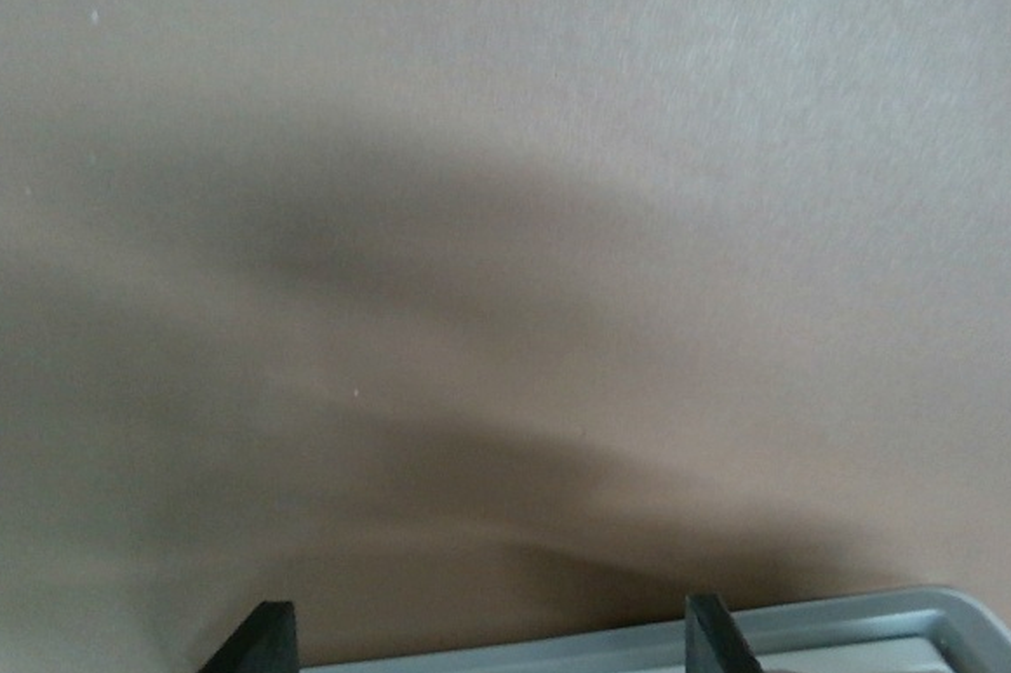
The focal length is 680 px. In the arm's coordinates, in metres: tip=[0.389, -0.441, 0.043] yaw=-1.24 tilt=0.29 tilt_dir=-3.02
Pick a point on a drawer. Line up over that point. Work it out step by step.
Drawer: at (672, 665)
Where the gripper would land: (513, 505)
Gap right in the image ≈ 0.048 m
Gap up in the image ≈ -0.039 m
Image right, in the arm's axes = (cos(yaw), sin(yaw)) = (cos(-1.24), sin(-1.24)) = (0.325, -0.946)
Image up, in the arm's axes = (-sin(yaw), cos(yaw)) = (0.946, 0.325)
Move = gap right × image right + gap up × image up = 0.048 × (0.325, -0.946) + (-0.039) × (0.946, 0.325) = (-0.021, -0.058) m
New position = tip + move = (0.389, -0.441) + (-0.021, -0.058) = (0.368, -0.499) m
Length of the move = √((-0.021)² + (-0.058)²) = 0.062 m
Lined up before moving (within 0.02 m)? 0.062 ≥ 0.02, so no
